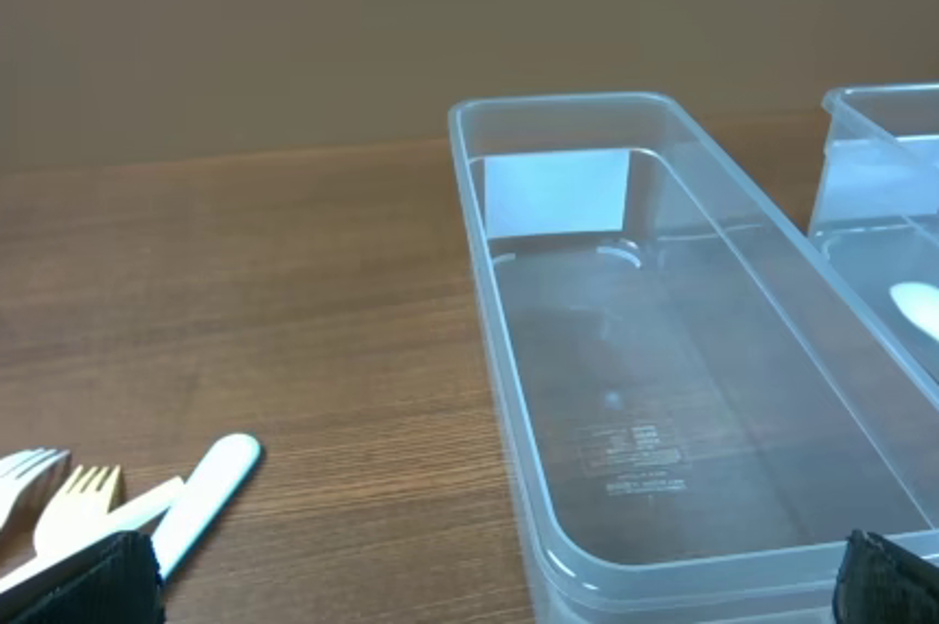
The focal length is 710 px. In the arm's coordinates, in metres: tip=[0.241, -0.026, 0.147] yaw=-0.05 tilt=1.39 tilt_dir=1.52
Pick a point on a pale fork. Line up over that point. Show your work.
Pale fork: pixel (12, 481)
Spot straight below the gripper: below the picture
Gap right in the picture ≈ -0.204 m
Gap up in the picture ≈ 0.140 m
Picture right, in the arm's axes = (cos(yaw), sin(yaw)) = (cos(-0.05), sin(-0.05)) = (0.999, -0.050)
Picture up, in the arm's axes = (-sin(yaw), cos(yaw)) = (0.050, 0.999)
Move = gap right · picture right + gap up · picture up = -0.204 · (0.999, -0.050) + 0.140 · (0.050, 0.999) = (-0.197, 0.150) m
Target = tip + move = (0.241, -0.026) + (-0.197, 0.150) = (0.044, 0.124) m
Length of the move = √((-0.197)² + 0.150²) = 0.248 m
Lined up before moving (within 0.02 m)? 0.248 ≥ 0.02, so no
